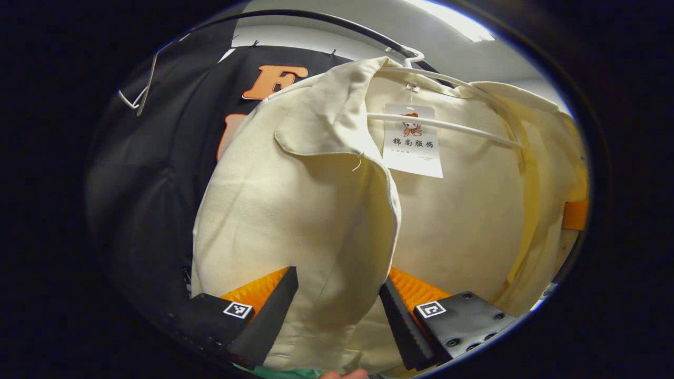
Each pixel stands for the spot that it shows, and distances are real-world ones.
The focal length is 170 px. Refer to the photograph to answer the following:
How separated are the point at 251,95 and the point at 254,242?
80.1cm

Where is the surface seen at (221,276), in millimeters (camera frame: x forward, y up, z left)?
(105, -87, 104)

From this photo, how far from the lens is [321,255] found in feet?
0.42

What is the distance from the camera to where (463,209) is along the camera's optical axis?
0.13 metres

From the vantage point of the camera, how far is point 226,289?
0.337ft

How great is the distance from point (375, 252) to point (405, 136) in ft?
0.39

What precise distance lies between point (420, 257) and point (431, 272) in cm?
2.5

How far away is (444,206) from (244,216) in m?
0.17

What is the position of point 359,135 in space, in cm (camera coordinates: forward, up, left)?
(12.1, 4.9, -1.7)

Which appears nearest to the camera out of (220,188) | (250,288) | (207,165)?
(250,288)

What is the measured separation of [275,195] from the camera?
0.12m

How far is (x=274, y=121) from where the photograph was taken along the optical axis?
0.14 metres

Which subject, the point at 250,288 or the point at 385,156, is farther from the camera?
the point at 385,156

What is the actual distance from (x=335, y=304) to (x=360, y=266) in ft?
0.17

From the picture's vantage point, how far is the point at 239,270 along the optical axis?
113 mm

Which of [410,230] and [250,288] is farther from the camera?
[410,230]

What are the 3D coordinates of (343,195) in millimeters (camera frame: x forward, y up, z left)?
(132, -4, -5)

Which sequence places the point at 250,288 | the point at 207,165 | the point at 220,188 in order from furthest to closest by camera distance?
1. the point at 207,165
2. the point at 220,188
3. the point at 250,288

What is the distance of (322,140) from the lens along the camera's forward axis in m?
0.13

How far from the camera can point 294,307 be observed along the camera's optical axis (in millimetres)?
117

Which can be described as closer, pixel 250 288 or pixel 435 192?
pixel 250 288

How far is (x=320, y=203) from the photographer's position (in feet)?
0.43

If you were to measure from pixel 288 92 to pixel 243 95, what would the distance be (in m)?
0.70
